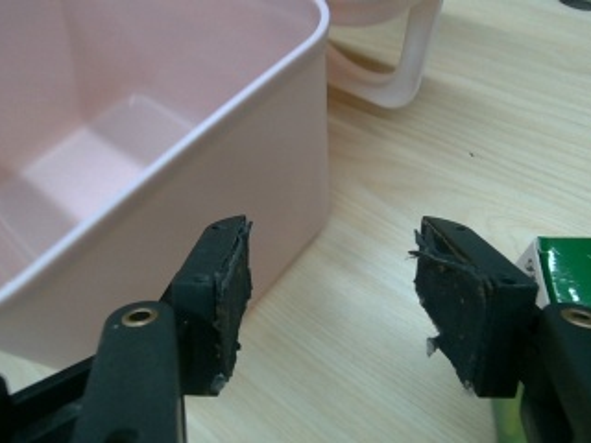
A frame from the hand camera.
Input: Please tell me whether the point at (0, 181) or the point at (362, 359) is farther from the camera. Tell me briefly.
Output: The point at (0, 181).
Input: What's the camera's distance to the point at (189, 327)? Round it. Tell me briefly.
Output: The depth is 3 inches.
Input: Tell me which of the point at (359, 392) and the pink box wall at (277, 139) sits nearer to the lens. Tell me briefly.
Output: The pink box wall at (277, 139), by the look of it.
